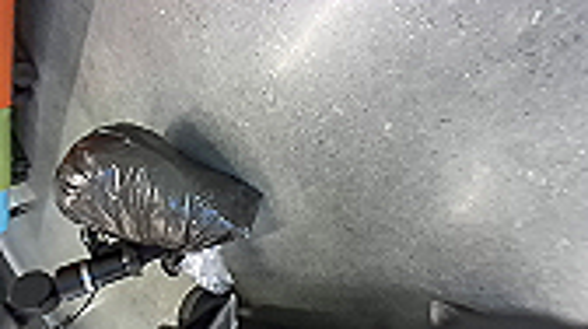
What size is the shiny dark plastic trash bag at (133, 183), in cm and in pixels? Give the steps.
Physical size ≈ 31.0 cm
Opposite edges: (64, 160), (250, 222)
Apparent size = sqrt((250 - 64)^2 + (222 - 160)^2) = 196 px
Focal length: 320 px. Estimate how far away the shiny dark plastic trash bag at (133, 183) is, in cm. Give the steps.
Distance = focal length * physical size / apparent size = 320 * 31.0 / 196 = 50.6 cm
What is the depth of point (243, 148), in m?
0.565
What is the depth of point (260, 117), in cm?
51.5
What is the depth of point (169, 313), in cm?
106.8
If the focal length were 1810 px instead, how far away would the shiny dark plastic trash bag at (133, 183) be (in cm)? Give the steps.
Distance = focal length * physical size / apparent size = 1810 * 31.0 / 196 = 286.3 cm
